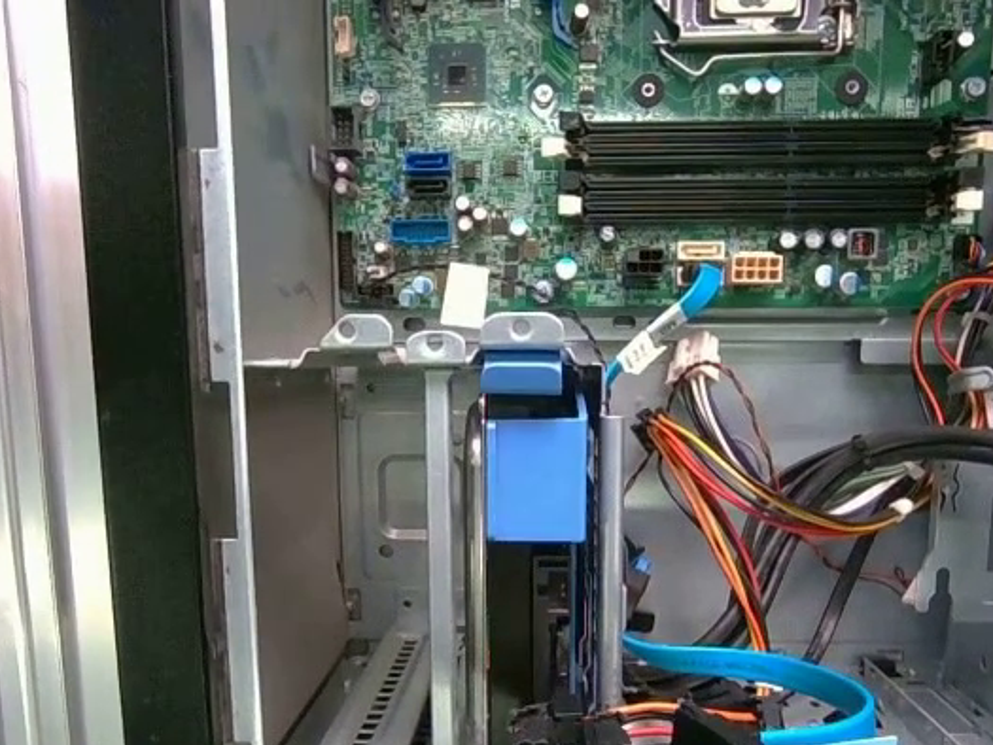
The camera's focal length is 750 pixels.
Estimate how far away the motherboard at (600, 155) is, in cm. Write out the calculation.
Physical size ≈ 24.1 cm
Edge pixels: (330, 155), (984, 155)
Apparent size = 984 - 330 = 654 px
Distance = focal length * physical size / apparent size = 750 * 24.1 / 654 = 27.6 cm
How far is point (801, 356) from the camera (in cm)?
29.9
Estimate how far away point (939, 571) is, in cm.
26.2
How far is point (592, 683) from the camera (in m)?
0.17
